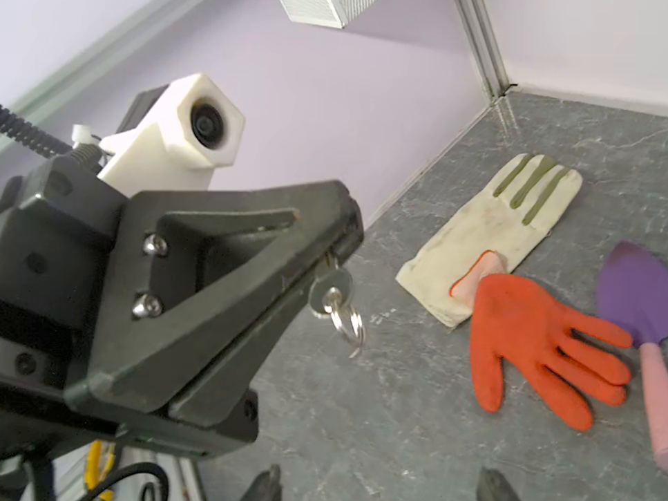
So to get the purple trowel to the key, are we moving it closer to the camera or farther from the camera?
Closer.
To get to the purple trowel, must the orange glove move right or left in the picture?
Right.
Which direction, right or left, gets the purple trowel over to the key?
Left.
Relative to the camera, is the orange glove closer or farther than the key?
Farther.
